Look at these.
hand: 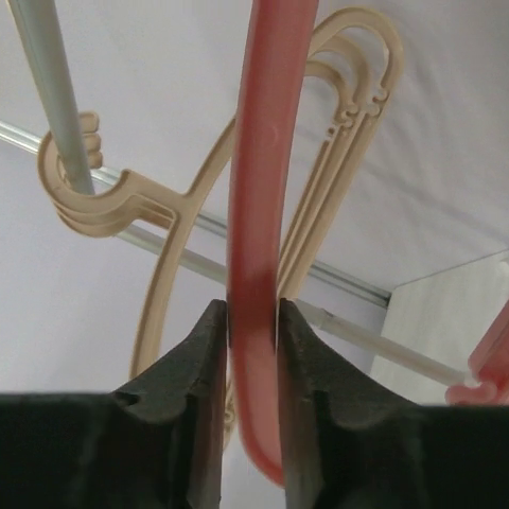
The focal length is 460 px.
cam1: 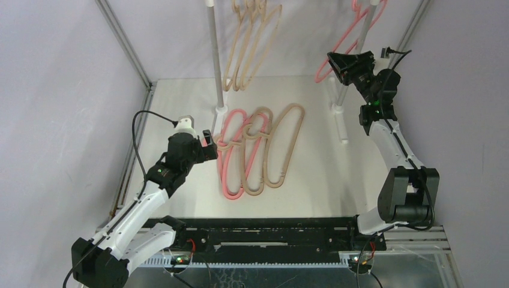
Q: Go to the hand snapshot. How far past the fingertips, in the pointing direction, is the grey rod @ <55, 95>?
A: About 185 mm, forward only.
